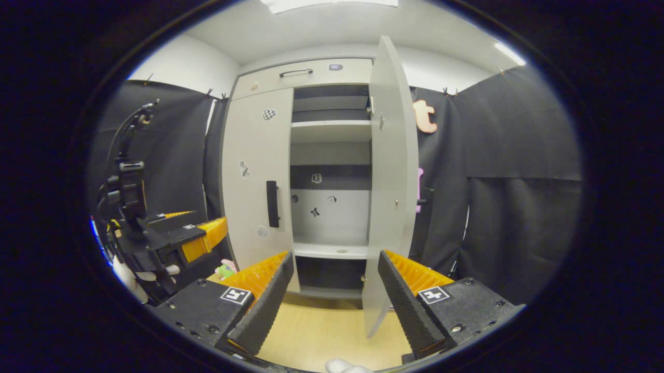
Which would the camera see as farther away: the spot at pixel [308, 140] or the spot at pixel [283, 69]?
The spot at pixel [308, 140].
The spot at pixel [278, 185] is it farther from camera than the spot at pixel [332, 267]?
No.
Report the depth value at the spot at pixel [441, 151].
About 934 mm.
